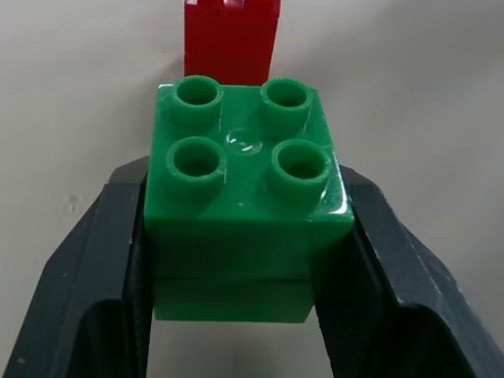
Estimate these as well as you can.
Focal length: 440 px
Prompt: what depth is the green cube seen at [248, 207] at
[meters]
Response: Looks like 0.068 m.

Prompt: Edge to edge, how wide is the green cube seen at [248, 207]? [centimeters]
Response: It measures about 3.2 cm.

